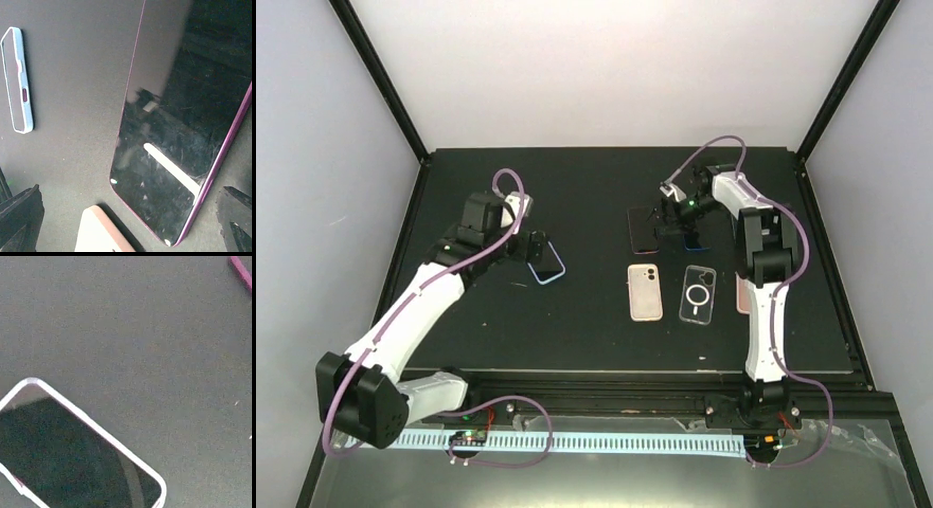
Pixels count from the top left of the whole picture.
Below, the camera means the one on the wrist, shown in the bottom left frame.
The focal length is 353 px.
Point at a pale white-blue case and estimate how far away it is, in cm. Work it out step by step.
Position in the image: (70, 467)
Edges: (38, 506), (102, 428)
Size in the image = √((102 − 38)² + (506 − 428)²) = 101 px
Real size ≈ 7.9 cm
Distance from the camera = focal length × real size / size in the image = 353 × 7.9 / 101 = 27.6 cm
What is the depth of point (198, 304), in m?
0.354
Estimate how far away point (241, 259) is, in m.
0.378
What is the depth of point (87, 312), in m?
0.345
